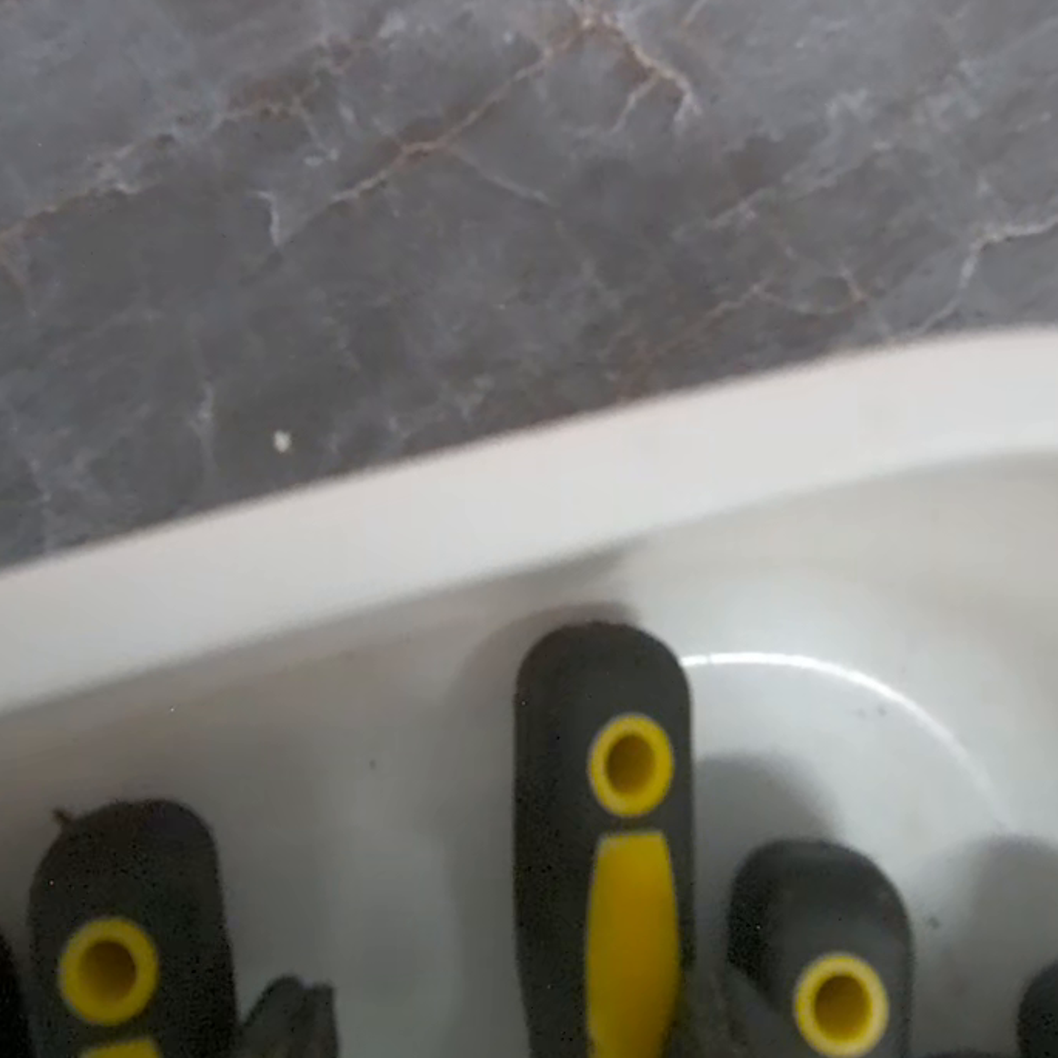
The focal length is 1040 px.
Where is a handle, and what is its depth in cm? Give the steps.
Position in the image: (598, 695)
Opposite edges: (519, 986), (680, 986)
Apparent size = 680 - 519 = 161 px
Physical size ≈ 1.5 cm
Distance = focal length × physical size / apparent size = 1040 × 1.5 / 161 = 9.7 cm
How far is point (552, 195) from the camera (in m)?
0.117
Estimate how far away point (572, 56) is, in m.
0.119
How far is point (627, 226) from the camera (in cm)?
11.7
